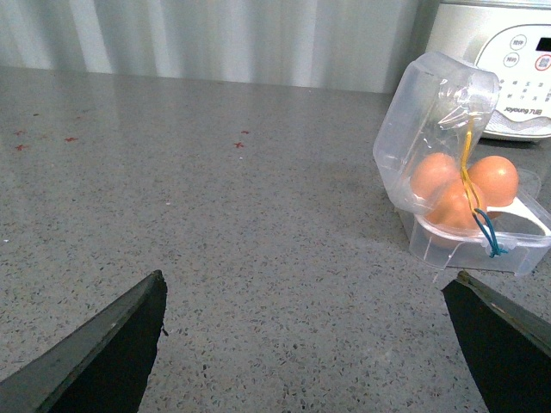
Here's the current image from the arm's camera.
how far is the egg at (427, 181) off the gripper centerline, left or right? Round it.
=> right: 10 centimeters
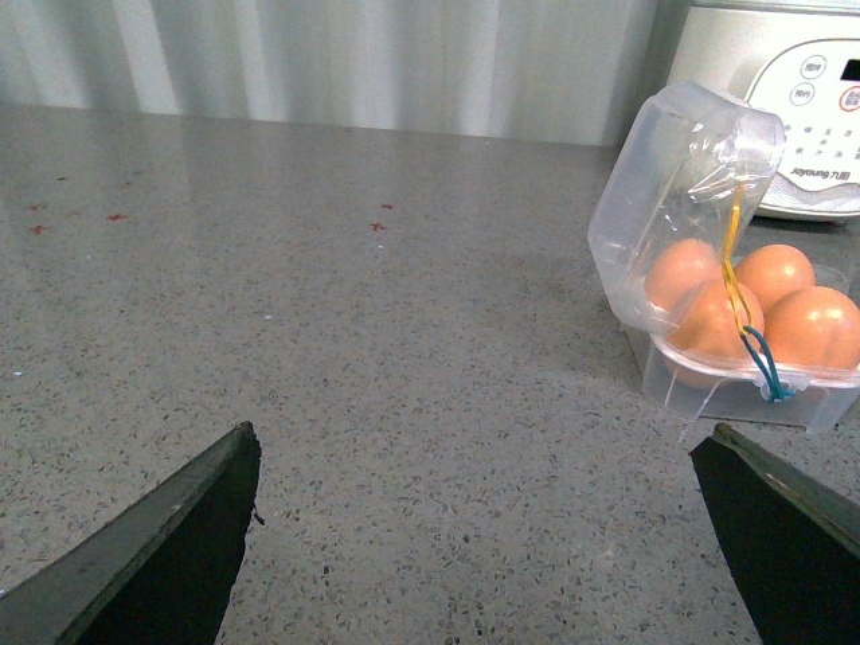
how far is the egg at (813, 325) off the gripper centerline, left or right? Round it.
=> right: 16 centimeters
